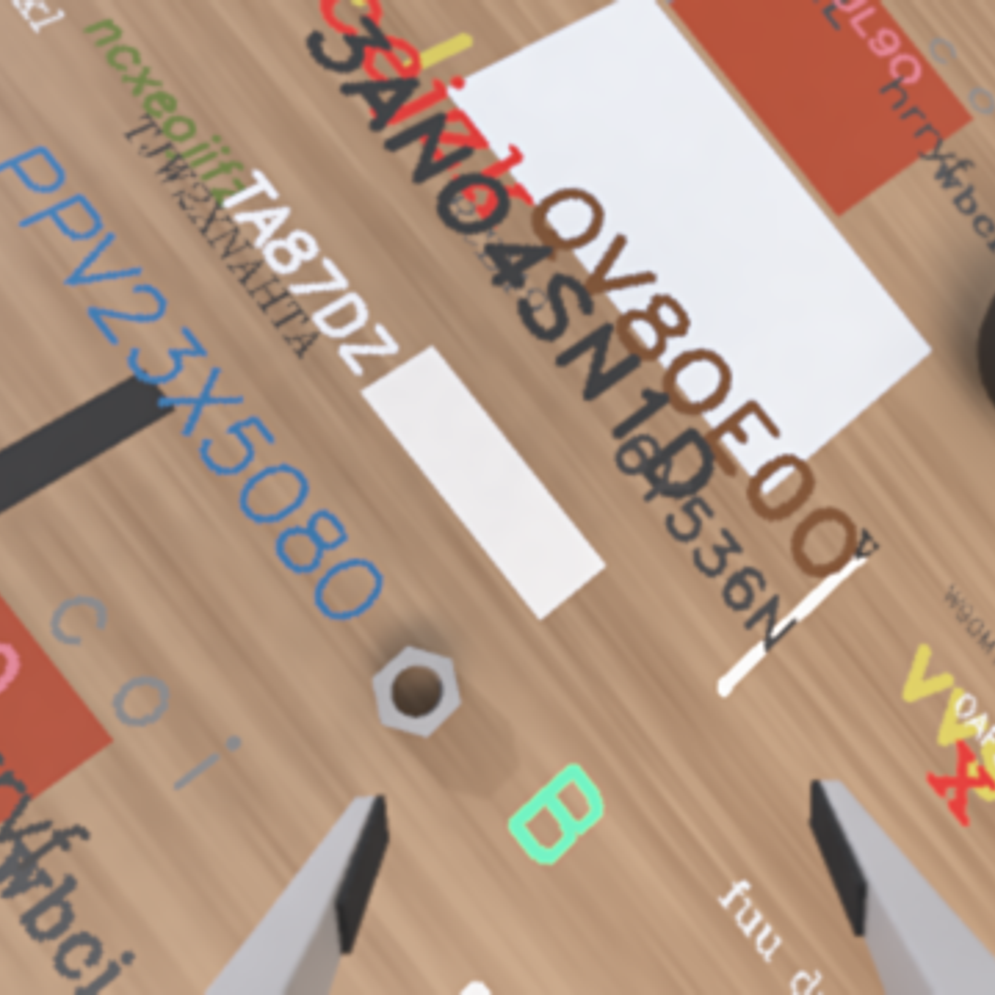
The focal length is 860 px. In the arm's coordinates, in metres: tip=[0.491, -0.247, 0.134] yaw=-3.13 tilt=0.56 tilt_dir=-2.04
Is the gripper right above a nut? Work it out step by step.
Nut: at (443, 703)
Going straight down, the gripper lands at: (489, 766)
Error right in the image: about -0.013 m
Error up in the image: about 0.016 m
Image right, in the arm's axes = (cos(yaw), sin(yaw)) = (cos(-3.13), sin(-3.13)) = (-1.000, -0.012)
Image up, in the arm's axes = (-sin(yaw), cos(yaw)) = (0.012, -1.000)
Move = error right * image right + error up * image up = -0.013 * (-1.000, -0.012) + 0.016 * (0.012, -1.000) = (0.013, -0.016) m
Target = tip + move = (0.491, -0.247) + (0.013, -0.016) = (0.504, -0.263) m
Distance to move = sqrt(0.013^2 + (-0.016)^2) = 0.021 m
Lined up (within 0.02 m)? 0.021 >= 0.02, so no
